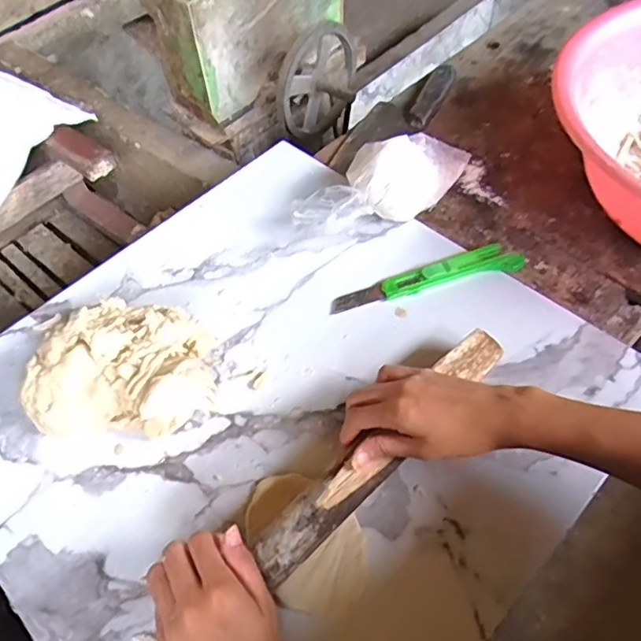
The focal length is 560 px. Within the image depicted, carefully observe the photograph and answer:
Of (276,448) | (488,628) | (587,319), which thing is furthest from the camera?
(587,319)

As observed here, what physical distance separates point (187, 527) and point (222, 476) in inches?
1.83

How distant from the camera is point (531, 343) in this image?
1.678 feet

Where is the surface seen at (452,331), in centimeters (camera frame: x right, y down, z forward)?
(12.3, 1.1, 52.2)

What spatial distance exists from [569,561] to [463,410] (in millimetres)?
1012

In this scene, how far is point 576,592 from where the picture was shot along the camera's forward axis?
3.860 feet

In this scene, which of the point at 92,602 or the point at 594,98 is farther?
the point at 594,98

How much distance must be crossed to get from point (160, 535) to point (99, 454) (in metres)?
0.092

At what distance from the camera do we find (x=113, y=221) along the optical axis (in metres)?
1.089

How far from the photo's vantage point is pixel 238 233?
61.4 cm

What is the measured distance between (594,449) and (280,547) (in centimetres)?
21.7

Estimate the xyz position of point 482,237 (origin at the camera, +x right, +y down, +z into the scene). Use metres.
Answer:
(0.172, -0.088, 0.595)

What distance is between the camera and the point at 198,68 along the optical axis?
91.7cm

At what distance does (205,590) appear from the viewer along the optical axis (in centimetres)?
34.6

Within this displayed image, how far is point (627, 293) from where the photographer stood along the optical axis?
0.550 m

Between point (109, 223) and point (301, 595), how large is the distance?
0.880m

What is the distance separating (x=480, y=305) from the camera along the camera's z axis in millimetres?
531

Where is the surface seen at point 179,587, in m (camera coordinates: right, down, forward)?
(-0.089, 0.169, 0.356)

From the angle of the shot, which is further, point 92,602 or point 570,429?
point 92,602

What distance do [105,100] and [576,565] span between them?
137.5 centimetres

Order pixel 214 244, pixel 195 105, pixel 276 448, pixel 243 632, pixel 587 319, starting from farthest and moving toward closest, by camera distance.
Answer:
pixel 195 105 → pixel 214 244 → pixel 587 319 → pixel 276 448 → pixel 243 632

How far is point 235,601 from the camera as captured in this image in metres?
0.346

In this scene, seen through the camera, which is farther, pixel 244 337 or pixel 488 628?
pixel 244 337
